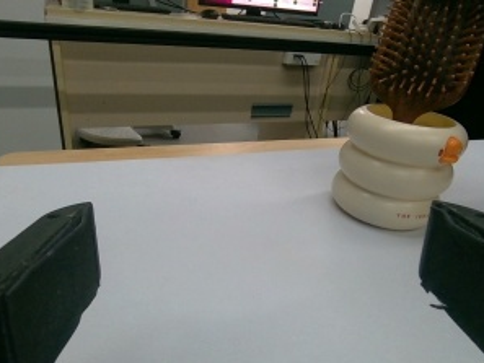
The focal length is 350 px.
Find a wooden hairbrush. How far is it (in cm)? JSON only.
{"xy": [434, 33], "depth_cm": 29.8}
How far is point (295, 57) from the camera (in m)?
1.543
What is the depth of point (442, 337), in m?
0.221
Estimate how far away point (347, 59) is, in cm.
163.6
